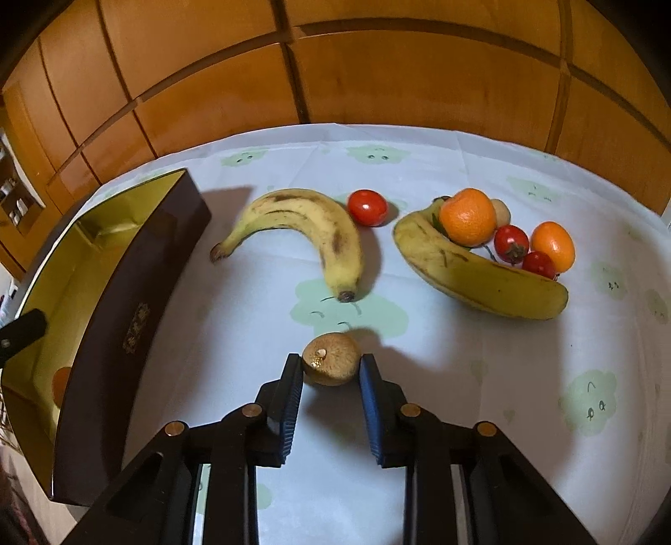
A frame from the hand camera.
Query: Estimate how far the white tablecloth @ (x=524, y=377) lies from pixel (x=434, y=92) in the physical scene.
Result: About 34.7 centimeters
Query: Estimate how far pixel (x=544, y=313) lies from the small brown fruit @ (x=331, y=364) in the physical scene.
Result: About 12.6 centimeters
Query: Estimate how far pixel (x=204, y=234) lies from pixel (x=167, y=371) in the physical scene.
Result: About 12.6 centimeters
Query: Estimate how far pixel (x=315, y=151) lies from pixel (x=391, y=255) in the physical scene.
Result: About 17.8 centimeters
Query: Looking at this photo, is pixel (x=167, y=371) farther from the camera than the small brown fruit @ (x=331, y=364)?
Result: Yes
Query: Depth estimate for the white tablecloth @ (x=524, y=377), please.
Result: About 11.0 centimeters
